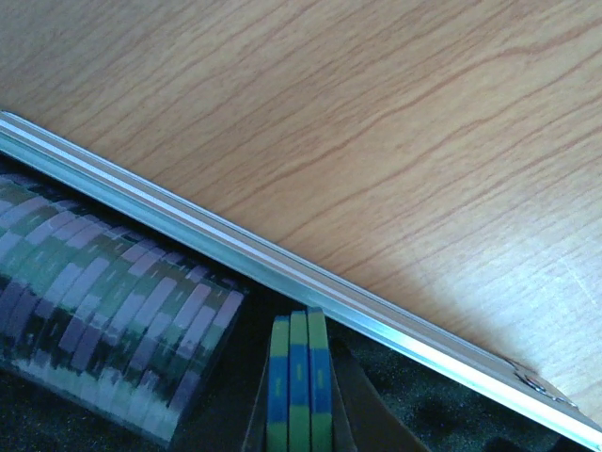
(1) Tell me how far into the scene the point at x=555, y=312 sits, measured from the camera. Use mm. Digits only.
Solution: 115
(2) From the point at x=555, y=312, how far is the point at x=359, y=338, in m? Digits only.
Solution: 0.066
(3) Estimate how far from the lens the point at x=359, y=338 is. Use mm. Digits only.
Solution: 102
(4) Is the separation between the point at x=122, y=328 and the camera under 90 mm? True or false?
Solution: True.
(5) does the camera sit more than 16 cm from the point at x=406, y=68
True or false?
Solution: False.
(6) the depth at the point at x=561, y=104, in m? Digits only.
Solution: 0.107
